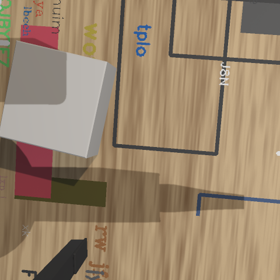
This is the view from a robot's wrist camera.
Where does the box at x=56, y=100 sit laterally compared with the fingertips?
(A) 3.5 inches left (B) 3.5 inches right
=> (A)
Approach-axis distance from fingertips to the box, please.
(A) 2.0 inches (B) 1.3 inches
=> (A)
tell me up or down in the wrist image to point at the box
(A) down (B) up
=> (B)
